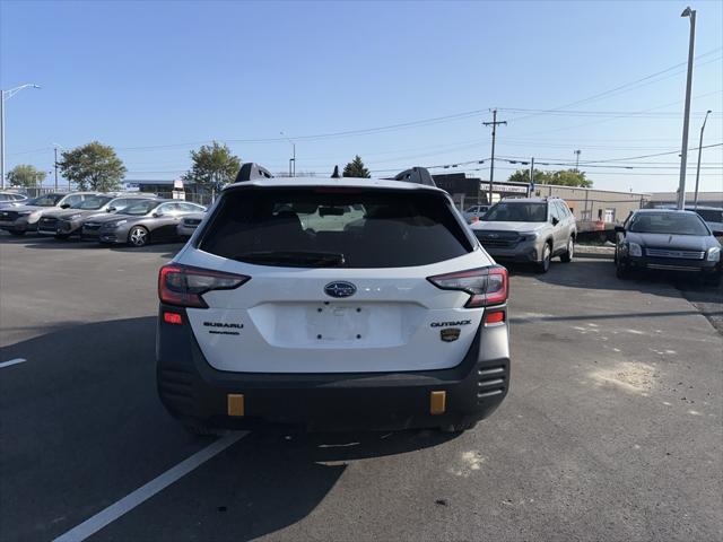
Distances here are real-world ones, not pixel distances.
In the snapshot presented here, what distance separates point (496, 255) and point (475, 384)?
31.7 ft

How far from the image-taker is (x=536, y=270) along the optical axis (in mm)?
12852

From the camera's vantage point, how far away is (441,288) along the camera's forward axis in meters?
2.91

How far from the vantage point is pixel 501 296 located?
120 inches

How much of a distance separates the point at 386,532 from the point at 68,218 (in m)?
19.4

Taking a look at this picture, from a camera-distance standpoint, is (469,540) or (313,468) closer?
(469,540)

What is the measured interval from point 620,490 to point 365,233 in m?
2.17

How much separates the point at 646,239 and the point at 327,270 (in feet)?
34.6

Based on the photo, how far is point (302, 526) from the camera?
2904 mm

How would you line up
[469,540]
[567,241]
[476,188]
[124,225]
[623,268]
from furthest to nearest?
[476,188], [124,225], [567,241], [623,268], [469,540]

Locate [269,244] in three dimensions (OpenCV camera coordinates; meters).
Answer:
(-0.51, -0.15, 3.02)

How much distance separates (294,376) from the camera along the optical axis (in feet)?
9.23

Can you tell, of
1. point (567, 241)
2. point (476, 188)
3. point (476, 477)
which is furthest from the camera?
point (476, 188)

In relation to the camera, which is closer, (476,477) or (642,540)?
(642,540)

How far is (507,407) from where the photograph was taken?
4.54 metres

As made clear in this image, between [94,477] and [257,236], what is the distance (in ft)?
6.02

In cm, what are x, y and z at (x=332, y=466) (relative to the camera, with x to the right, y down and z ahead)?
(-19, 126, 354)

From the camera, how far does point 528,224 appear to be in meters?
12.9

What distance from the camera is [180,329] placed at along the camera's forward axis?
2908 millimetres

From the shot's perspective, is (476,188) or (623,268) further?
(476,188)

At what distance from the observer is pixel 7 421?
416 centimetres

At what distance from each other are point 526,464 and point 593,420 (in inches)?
41.9

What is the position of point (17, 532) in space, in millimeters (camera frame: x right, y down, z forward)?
(-1776, 1350, 2830)
